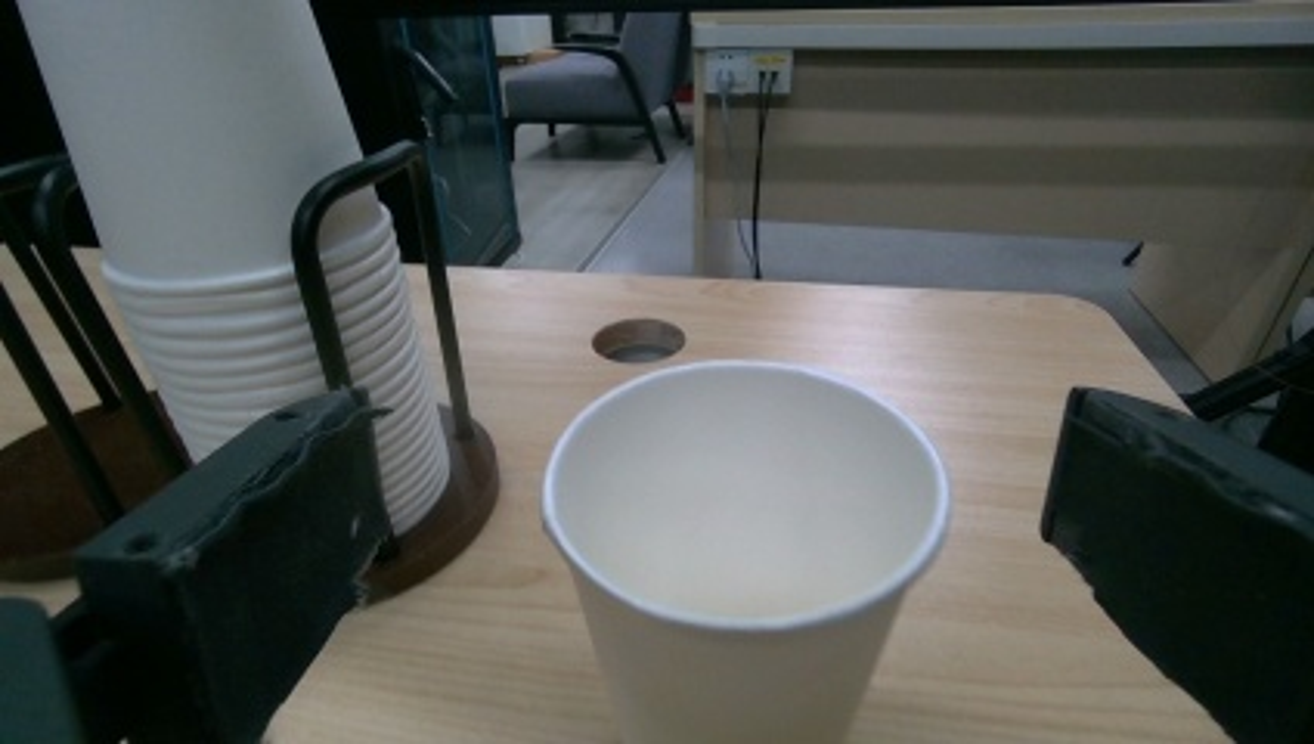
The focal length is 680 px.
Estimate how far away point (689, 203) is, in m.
2.67
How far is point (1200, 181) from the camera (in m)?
1.27
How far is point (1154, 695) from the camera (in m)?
0.18
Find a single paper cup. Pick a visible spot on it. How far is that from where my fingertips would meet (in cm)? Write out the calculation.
Where the fingertips would meet: at (708, 410), depth ≈ 11.2 cm
Single paper cup: at (745, 544), depth ≈ 17.7 cm
Ahead = object depth − fingertip depth = 17.7 − 11.2 = 6.5 cm
Right of the fingertips ≈ 1.5 cm
Down from the fingertips ≈ 3.9 cm
Straight-line distance = √(ahead² + right² + down²) = √(6.5² + 1.5² + 3.9²) = 7.7 cm
